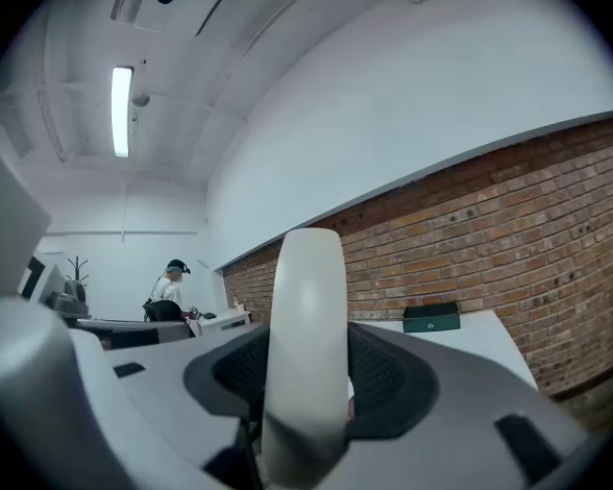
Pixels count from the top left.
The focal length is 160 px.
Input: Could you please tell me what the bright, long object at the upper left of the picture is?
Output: A ceiling light
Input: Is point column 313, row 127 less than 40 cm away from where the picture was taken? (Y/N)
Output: N
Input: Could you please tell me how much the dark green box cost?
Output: I'm sorry, but I can't tell its price from the photo.
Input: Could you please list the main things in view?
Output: Brick wall, seated person, ceiling light, green box, coat rack, desks, gripper
